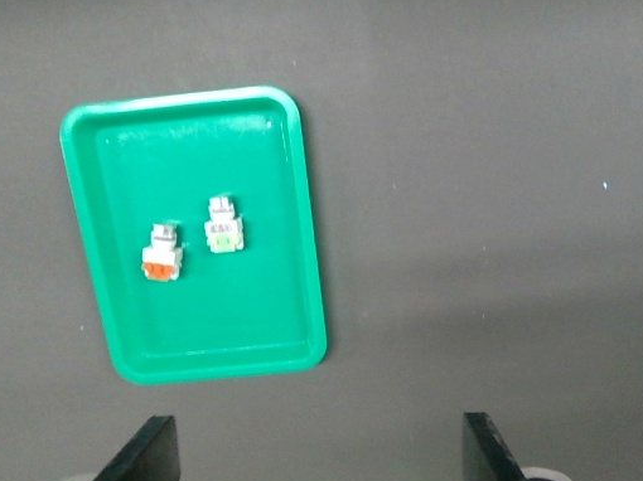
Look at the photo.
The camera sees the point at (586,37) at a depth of 52.4 cm.
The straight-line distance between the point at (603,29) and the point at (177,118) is 48.2 cm.
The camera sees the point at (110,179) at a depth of 58.8 cm.
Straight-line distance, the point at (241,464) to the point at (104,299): 28.4 cm.
